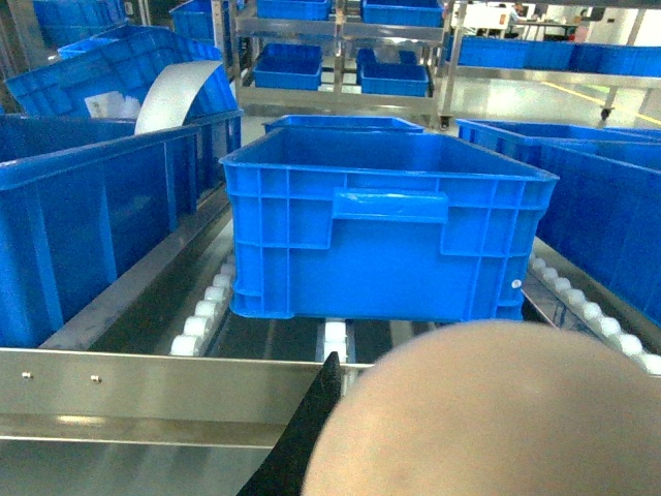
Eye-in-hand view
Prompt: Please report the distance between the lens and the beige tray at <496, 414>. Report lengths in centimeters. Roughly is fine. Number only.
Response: 7

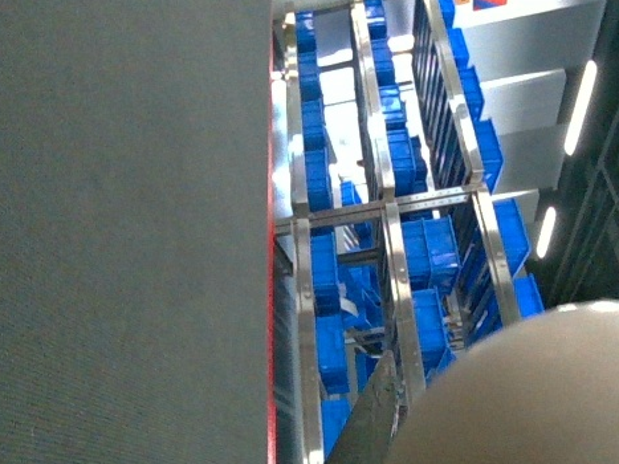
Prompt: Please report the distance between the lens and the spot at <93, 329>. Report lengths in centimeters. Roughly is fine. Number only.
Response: 32

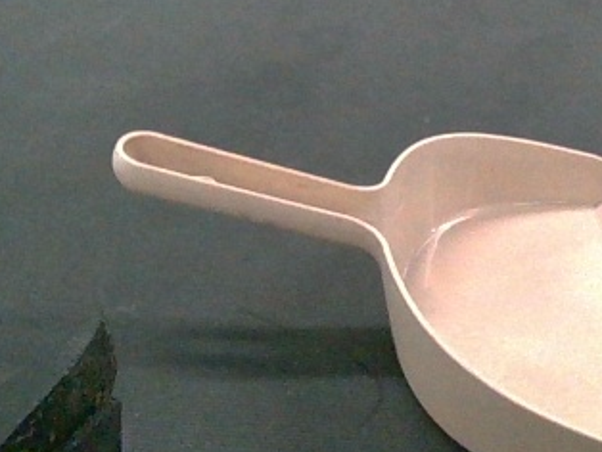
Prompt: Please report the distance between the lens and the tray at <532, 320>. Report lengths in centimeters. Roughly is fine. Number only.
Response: 39

